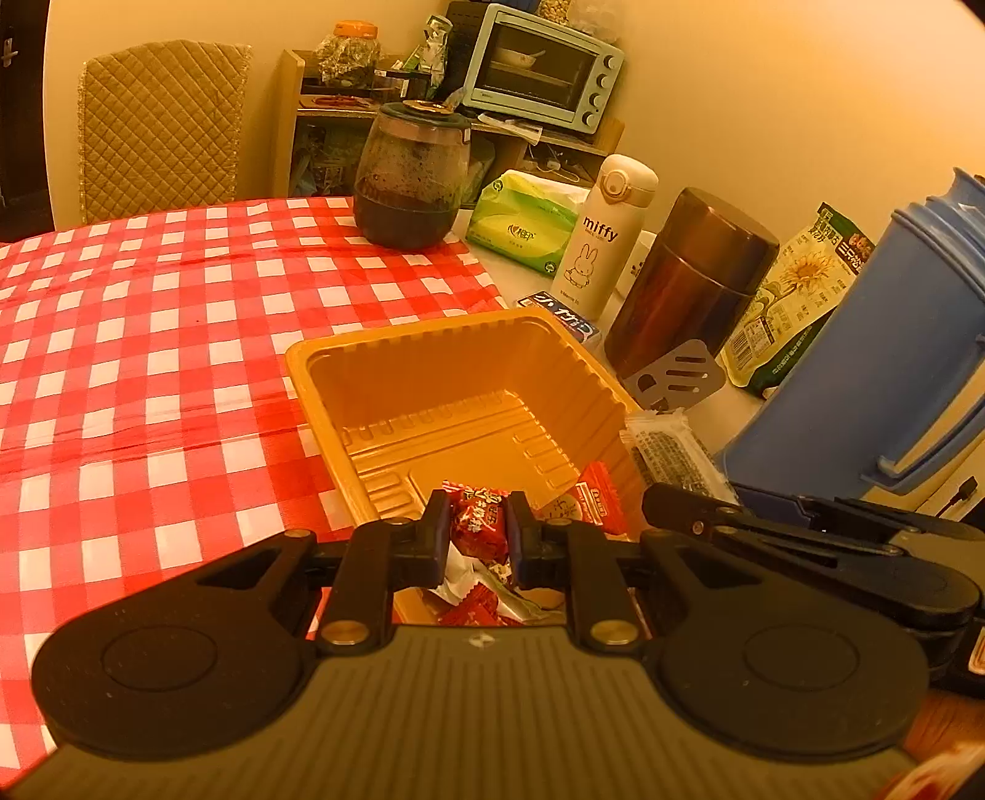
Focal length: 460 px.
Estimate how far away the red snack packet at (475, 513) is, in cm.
14.1
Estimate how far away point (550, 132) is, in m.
1.11
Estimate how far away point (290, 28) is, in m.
0.84
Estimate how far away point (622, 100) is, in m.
1.08
